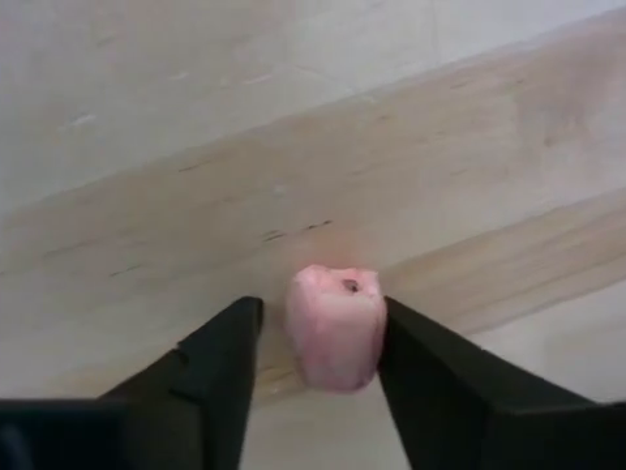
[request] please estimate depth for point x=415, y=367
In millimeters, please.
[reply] Around 81 mm.
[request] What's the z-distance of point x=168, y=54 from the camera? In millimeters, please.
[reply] Around 97 mm.
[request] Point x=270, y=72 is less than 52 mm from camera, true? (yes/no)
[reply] No.
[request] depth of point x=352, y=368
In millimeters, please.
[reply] Around 97 mm.
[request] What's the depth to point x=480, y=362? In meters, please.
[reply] Around 0.072 m.
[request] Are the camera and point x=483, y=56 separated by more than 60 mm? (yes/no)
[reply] Yes.
